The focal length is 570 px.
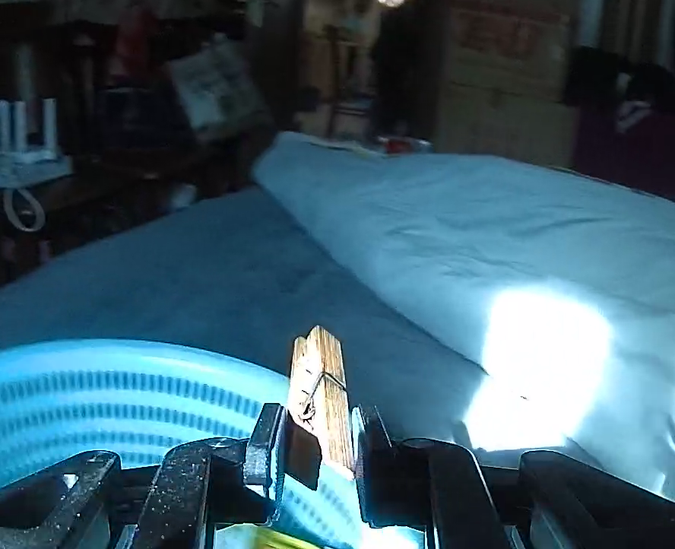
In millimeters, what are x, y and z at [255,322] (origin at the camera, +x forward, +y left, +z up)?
(705, 102, -59)

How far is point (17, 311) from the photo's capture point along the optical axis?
0.64 meters

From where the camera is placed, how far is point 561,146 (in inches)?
61.38

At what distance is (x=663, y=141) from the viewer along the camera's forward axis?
1426mm

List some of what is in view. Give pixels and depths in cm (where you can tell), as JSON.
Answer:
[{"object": "light blue basket", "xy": [7, 407], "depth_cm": 35.8}, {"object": "folded quilt", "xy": [539, 248], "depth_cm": 80.2}, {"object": "bed", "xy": [197, 286], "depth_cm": 77.4}, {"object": "wooden clothespin", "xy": [322, 398]}]

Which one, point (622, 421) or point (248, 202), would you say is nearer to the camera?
point (622, 421)

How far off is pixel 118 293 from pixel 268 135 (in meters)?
1.64

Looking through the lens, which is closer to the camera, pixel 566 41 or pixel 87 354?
pixel 87 354

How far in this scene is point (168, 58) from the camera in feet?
6.41

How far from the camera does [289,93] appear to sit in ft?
8.23

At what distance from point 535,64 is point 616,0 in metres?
0.58

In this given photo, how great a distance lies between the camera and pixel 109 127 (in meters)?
1.83

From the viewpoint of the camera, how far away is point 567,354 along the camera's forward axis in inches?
22.69

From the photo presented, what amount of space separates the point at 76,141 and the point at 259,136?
2.413 ft

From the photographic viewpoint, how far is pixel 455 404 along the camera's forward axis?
0.60m

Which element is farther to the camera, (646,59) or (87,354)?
(646,59)

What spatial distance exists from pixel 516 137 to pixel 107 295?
4.260ft

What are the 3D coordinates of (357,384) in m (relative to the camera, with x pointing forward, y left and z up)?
(0.612, -0.022, -0.119)
